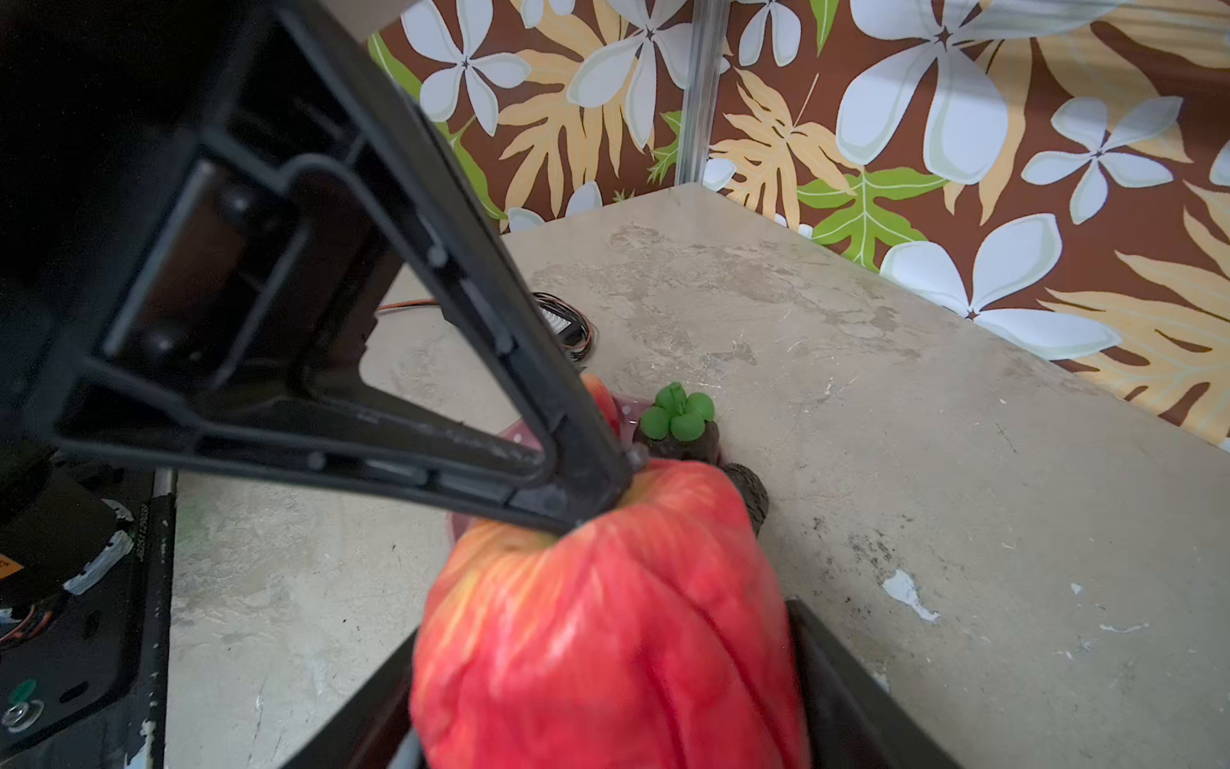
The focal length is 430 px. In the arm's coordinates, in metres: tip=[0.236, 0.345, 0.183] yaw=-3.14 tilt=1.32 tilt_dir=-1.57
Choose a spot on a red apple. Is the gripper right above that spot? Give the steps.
Red apple: pixel (599, 632)
Going straight down, the gripper lands at: (614, 630)
Error right in the picture: about -0.003 m
Error up in the picture: about -0.014 m
Picture right, in the arm's axes = (cos(yaw), sin(yaw)) = (cos(-3.14), sin(-3.14)) = (-1.000, -0.002)
Picture up, in the arm's axes = (-sin(yaw), cos(yaw)) = (0.002, -1.000)
Move = error right * picture right + error up * picture up = -0.003 * (-1.000, -0.002) + (-0.014) * (0.002, -1.000) = (0.003, 0.014) m
Target = tip + move = (0.236, 0.345) + (0.003, 0.014) = (0.239, 0.359) m
Length of the move = sqrt(0.003^2 + 0.014^2) = 0.014 m
Lined up (within 0.02 m)? 0.014 < 0.02, so yes
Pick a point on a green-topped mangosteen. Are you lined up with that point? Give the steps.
Green-topped mangosteen: pixel (678, 416)
Going straight down, the gripper lands at: (614, 630)
Error right in the picture: about 0.041 m
Error up in the picture: about 0.156 m
Picture right, in the arm's axes = (cos(yaw), sin(yaw)) = (cos(-3.14), sin(-3.14)) = (-1.000, -0.002)
Picture up, in the arm's axes = (-sin(yaw), cos(yaw)) = (0.002, -1.000)
Move = error right * picture right + error up * picture up = 0.041 * (-1.000, -0.002) + 0.156 * (0.002, -1.000) = (-0.041, -0.156) m
Target = tip + move = (0.236, 0.345) + (-0.041, -0.156) = (0.195, 0.189) m
Length of the move = sqrt((-0.041)^2 + (-0.156)^2) = 0.161 m
Lined up (within 0.02 m)? 0.161 >= 0.02, so no
